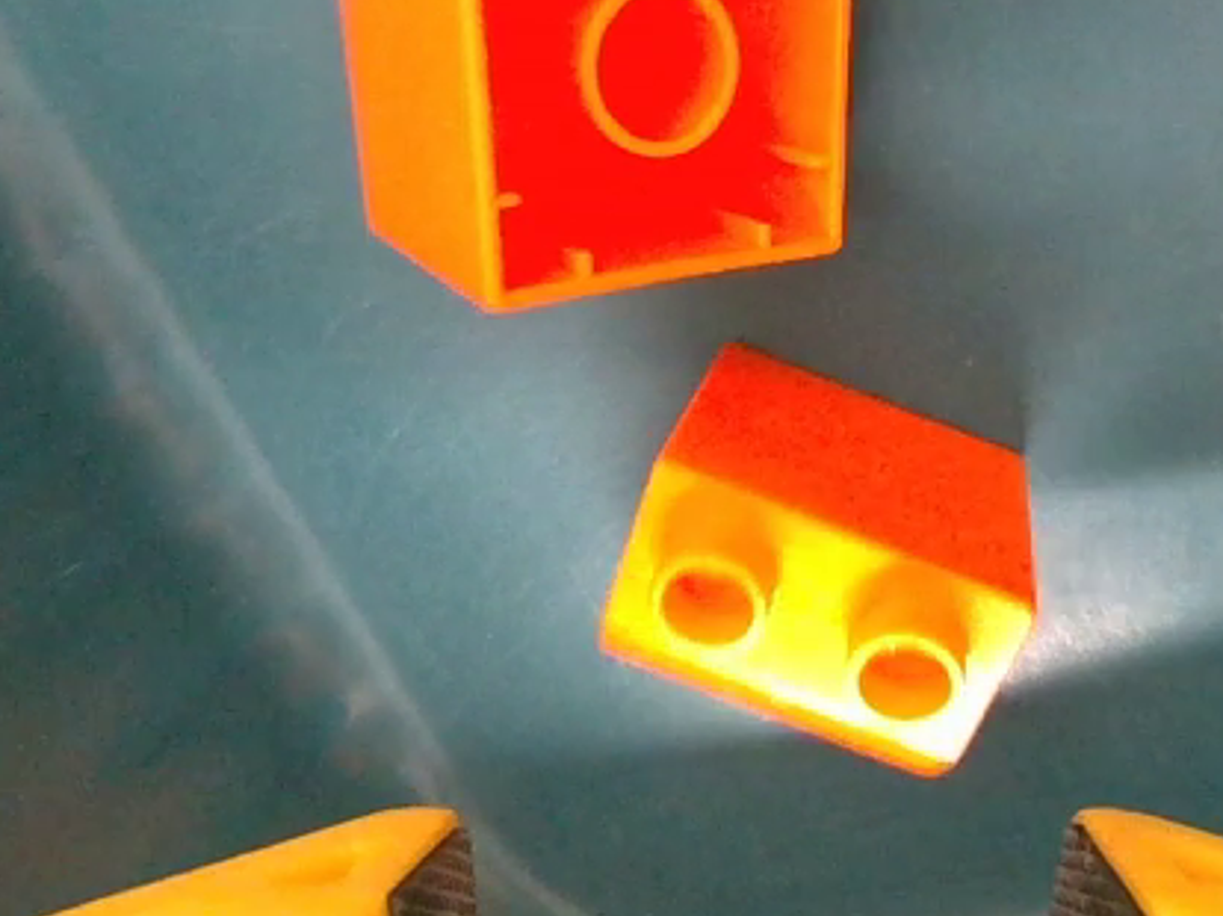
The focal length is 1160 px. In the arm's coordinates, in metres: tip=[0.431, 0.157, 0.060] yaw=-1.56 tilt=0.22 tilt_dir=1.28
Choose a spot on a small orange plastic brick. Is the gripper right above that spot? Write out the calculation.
Small orange plastic brick: at (601, 16)
Going straight down, the gripper lands at: (829, 632)
Offset right in the picture ≈ -0.013 m
Offset up in the picture ≈ 0.064 m
Picture right, in the arm's axes = (cos(yaw), sin(yaw)) = (cos(-1.56), sin(-1.56)) = (0.011, -1.000)
Picture up, in the arm's axes = (-sin(yaw), cos(yaw)) = (1.000, 0.011)
Move = offset right · picture right + offset up · picture up = -0.013 · (0.011, -1.000) + 0.064 · (1.000, 0.011) = (0.064, 0.014) m
New position = tip + move = (0.431, 0.157) + (0.064, 0.014) = (0.495, 0.171) m
Distance to move = √(0.064² + 0.014²) = 0.066 m
Lined up (within 0.02 m)? 0.066 ≥ 0.02, so no
